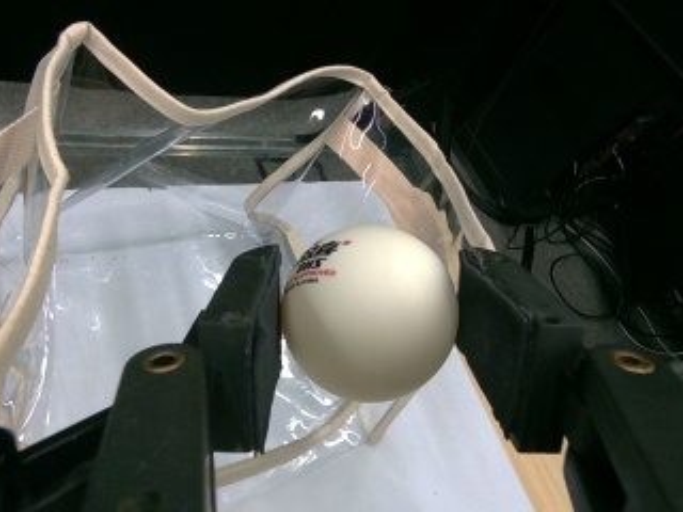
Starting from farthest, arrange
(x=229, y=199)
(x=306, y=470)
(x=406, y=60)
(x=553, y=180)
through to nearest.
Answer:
(x=553, y=180) → (x=406, y=60) → (x=229, y=199) → (x=306, y=470)

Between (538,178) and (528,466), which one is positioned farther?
(538,178)

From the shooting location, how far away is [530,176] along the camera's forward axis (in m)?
1.51

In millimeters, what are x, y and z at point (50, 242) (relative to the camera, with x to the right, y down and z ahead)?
(-92, -4, 143)

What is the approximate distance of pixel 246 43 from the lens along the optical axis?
1171 mm

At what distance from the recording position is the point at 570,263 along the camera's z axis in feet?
5.42

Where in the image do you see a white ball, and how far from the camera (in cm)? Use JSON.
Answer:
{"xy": [370, 312], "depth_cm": 7.8}

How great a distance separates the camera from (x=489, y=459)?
397mm

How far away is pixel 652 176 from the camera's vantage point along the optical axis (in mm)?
1595

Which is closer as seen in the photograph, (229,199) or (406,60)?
(229,199)

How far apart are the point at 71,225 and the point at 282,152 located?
115.0 cm

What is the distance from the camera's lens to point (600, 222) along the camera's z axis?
6.038 feet

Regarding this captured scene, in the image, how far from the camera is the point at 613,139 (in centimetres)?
159.5

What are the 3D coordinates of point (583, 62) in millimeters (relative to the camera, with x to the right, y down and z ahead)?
(650, -519, 1250)

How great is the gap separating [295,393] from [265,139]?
1.21 metres

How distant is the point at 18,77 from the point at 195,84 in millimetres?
401

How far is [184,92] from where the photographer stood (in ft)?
4.05

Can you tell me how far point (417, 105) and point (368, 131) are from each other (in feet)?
3.84
